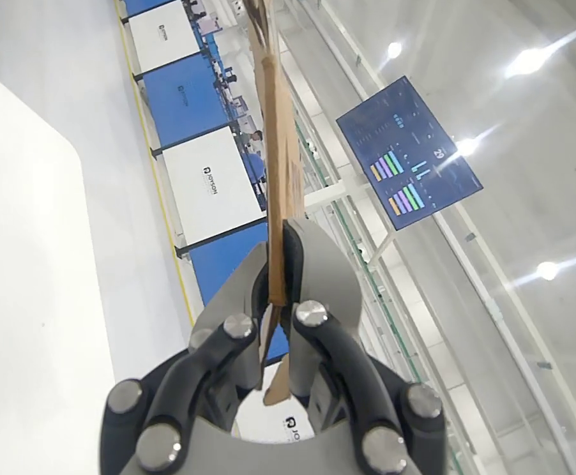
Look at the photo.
Prompt: Tell me how far into the scene the spot at (518, 297) sits, measured from the camera.
Response: about 4.42 m

Prompt: Tell me how far into the scene the spot at (563, 385) sits, measured from the camera.
Response: about 3.83 m

Prompt: Tell me how far into the scene the spot at (428, 91) sits, measured from the camera.
Response: about 4.62 m

Prompt: Tell me how far into the scene the spot at (564, 91) sits, measured from the camera.
Response: about 3.38 m

Prompt: Tell me how far into the scene the spot at (543, 194) sits, measured from the camera.
Response: about 3.90 m

Prompt: Tell me how far into the scene the spot at (528, 173) sits, measured from the camera.
Response: about 3.97 m

Prompt: How far is the spot at (529, 399) from me, looking through this camera?
Response: about 4.06 m

Prompt: Q: distance between the spot at (428, 91) and the spot at (564, 91)?
Response: about 1.65 m

